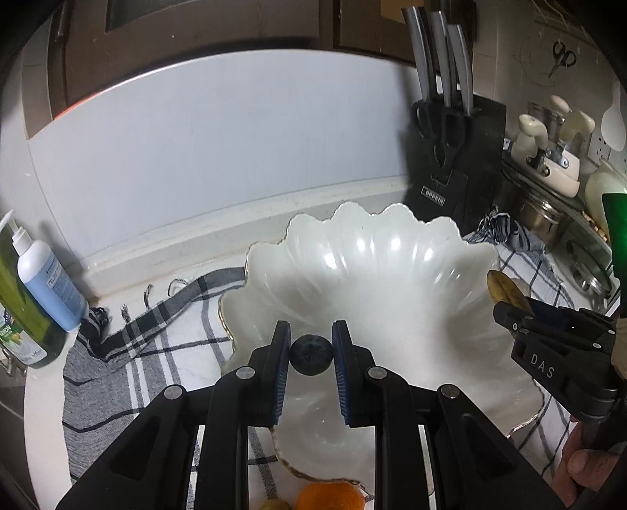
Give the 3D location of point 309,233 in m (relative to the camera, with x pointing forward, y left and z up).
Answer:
(0.250, 0.001, 0.034)

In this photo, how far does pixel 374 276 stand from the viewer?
0.265 meters

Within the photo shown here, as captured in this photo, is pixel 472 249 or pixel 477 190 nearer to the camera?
pixel 472 249

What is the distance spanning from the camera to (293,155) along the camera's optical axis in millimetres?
275

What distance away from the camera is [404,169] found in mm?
360

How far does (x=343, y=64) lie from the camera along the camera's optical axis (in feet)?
0.689

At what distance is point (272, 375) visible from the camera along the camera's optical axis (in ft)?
0.245

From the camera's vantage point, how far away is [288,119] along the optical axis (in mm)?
239

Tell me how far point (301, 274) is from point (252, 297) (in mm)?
65

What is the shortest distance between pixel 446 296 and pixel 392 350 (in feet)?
0.310

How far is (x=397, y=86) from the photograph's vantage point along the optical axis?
24.9 cm

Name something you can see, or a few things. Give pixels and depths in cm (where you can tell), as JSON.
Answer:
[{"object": "black knife block", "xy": [458, 165], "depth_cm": 24.6}, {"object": "white scalloped bowl", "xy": [392, 250], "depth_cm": 26.8}, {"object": "dark blueberry", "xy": [310, 355], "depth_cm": 11.1}, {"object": "orange fruit", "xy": [331, 496]}]

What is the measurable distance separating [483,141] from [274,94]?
0.840ft

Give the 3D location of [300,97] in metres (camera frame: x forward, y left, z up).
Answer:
(0.226, 0.011, 0.192)

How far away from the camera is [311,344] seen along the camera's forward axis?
0.114 metres

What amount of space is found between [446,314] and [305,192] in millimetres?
235

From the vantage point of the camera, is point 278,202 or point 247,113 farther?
point 278,202

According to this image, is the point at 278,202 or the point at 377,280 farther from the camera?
the point at 278,202
